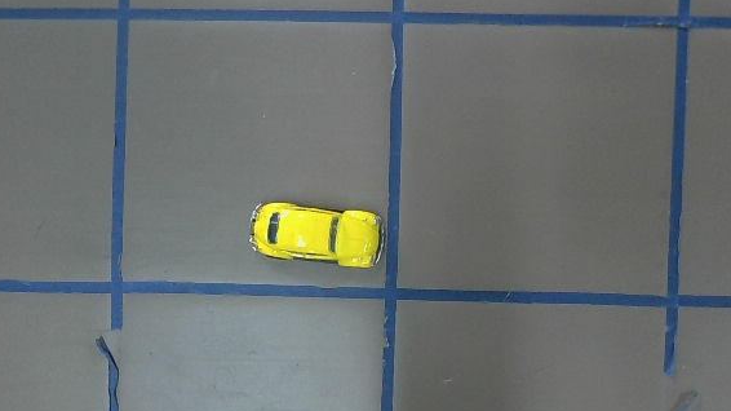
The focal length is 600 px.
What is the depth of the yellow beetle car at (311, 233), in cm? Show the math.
Actual size: about 11.3 cm
Edges: (251, 228), (382, 241)
Apparent size = sqrt((382 - 251)^2 + (241 - 228)^2) = 132 px
Depth = focal length * actual size / apparent size = 600 * 11.3 / 132 = 51.4 cm
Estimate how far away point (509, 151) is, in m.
0.515
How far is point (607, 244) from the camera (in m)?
0.514
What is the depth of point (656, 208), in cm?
51.3
